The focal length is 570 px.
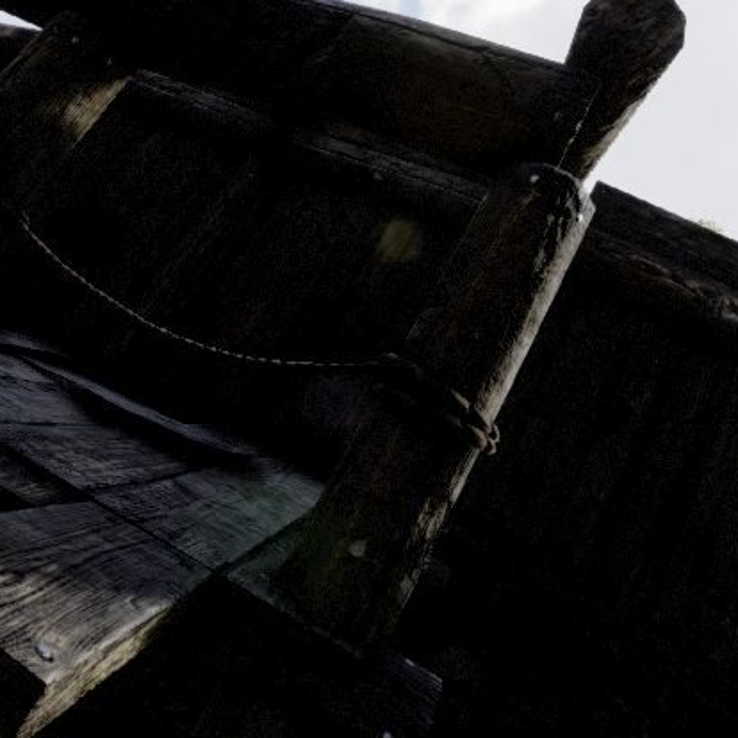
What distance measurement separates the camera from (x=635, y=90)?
2315 mm

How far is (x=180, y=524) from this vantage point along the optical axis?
6.81 feet

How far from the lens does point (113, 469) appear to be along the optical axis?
2289 millimetres

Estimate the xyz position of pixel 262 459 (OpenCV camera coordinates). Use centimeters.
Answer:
(-67, 55, 372)

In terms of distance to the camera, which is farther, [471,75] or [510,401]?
[510,401]

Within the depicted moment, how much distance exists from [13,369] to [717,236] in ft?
16.0

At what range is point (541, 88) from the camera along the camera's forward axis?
2104mm

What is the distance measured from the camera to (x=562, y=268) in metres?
2.15

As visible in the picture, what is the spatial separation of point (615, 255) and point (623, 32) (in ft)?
7.46

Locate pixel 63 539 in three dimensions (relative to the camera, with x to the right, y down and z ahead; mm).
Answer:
(-807, 440, 1569)

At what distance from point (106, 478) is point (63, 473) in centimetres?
19

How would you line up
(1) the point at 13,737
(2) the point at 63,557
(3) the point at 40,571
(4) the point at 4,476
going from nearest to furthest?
(1) the point at 13,737, (3) the point at 40,571, (2) the point at 63,557, (4) the point at 4,476

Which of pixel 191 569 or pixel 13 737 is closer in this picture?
pixel 13 737

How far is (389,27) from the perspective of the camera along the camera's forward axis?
224cm

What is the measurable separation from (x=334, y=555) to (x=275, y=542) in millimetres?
606

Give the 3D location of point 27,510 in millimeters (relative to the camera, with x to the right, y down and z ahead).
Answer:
(-941, 382, 1631)

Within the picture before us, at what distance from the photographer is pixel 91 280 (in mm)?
4689

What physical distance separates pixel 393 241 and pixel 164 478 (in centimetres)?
268

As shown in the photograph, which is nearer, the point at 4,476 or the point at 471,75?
the point at 4,476

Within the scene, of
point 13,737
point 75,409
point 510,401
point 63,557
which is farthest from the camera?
point 510,401

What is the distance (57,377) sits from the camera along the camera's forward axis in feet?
10.9

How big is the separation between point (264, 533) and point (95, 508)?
0.71 meters

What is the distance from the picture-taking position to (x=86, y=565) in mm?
1506
